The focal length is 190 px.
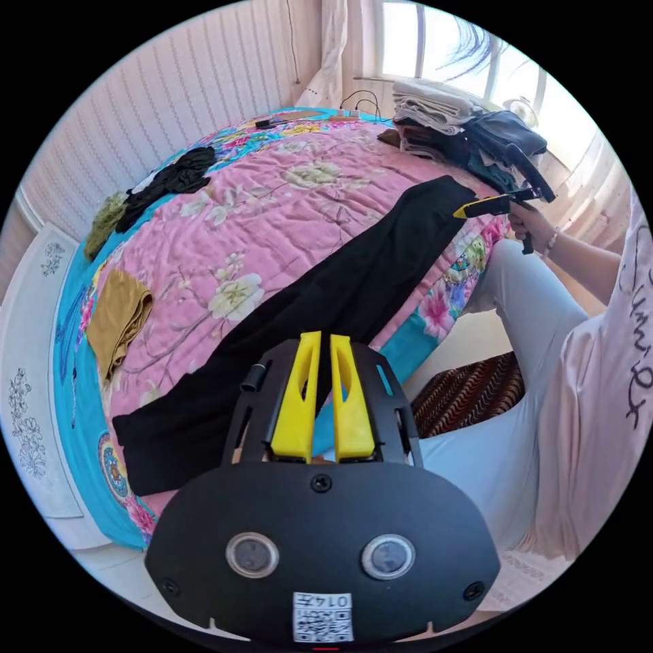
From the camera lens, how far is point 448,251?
1.274 feet

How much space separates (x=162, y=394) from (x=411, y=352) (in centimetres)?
51.4

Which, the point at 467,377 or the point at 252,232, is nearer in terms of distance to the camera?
the point at 252,232

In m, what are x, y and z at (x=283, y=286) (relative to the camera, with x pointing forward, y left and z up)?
(0.357, 0.087, 0.092)

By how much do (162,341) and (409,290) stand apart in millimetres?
527

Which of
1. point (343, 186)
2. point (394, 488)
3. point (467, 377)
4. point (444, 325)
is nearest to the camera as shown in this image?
point (394, 488)

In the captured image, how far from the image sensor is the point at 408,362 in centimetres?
37.7

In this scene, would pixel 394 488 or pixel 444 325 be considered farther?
pixel 444 325

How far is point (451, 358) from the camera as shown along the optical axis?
0.949 m

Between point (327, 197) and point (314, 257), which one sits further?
point (327, 197)

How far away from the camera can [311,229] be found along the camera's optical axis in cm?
40.7

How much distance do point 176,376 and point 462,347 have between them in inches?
50.00

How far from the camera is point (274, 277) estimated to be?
0.363 meters

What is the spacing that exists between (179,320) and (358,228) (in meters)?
0.447

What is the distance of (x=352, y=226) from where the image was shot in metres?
0.409

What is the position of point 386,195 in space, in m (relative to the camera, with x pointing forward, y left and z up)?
(0.445, -0.163, 0.390)

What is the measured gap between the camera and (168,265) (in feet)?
1.287

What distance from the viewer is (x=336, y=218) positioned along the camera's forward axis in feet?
1.380

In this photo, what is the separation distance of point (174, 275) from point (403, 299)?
0.537m

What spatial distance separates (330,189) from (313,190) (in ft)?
0.161

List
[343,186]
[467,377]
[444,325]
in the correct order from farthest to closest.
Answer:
[467,377], [343,186], [444,325]

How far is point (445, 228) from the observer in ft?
1.292

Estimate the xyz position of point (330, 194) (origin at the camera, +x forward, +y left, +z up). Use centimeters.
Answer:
(45.6, -0.7, 39.2)
